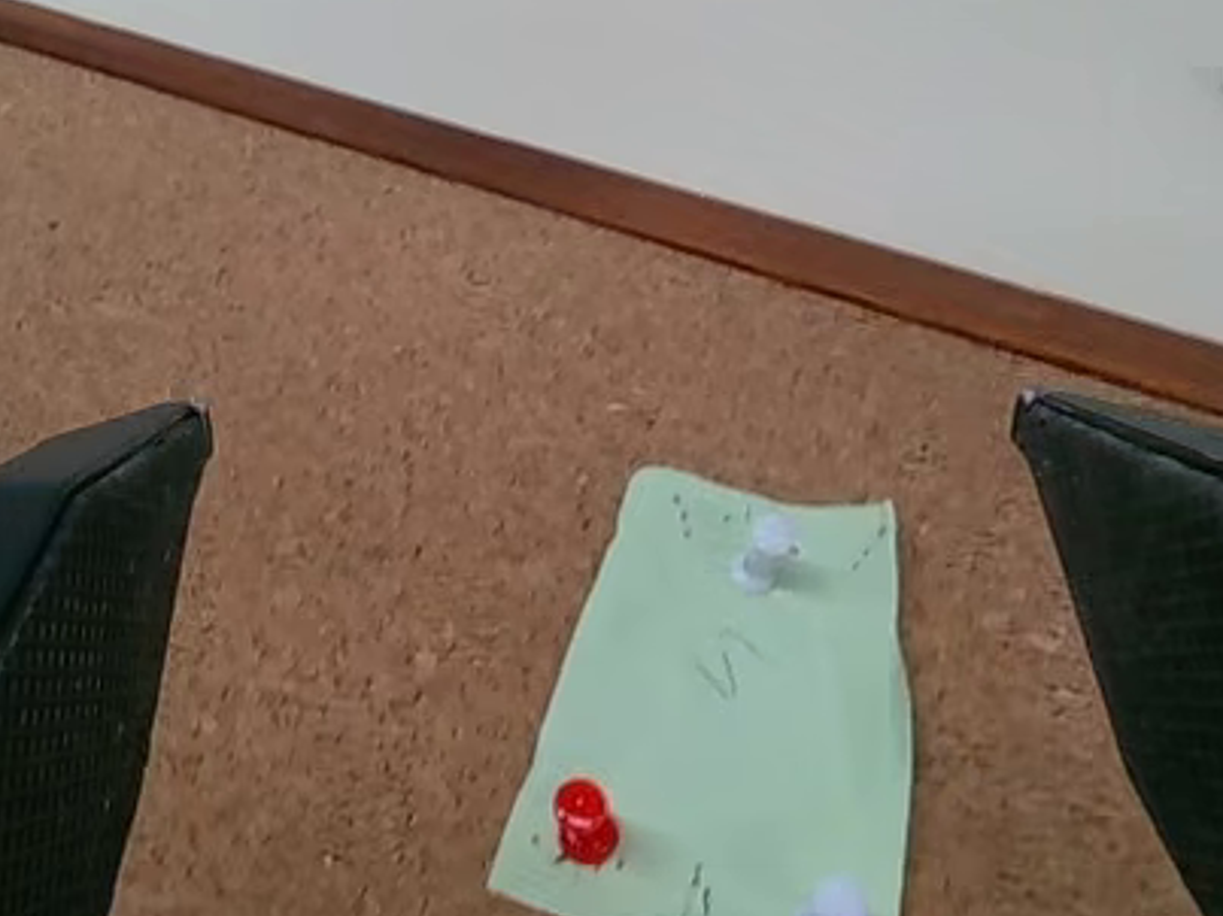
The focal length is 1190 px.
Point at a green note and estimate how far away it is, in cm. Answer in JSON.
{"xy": [720, 738], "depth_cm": 16.2}
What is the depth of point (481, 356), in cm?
22.2
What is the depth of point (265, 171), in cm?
27.1
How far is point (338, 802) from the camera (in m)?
0.16
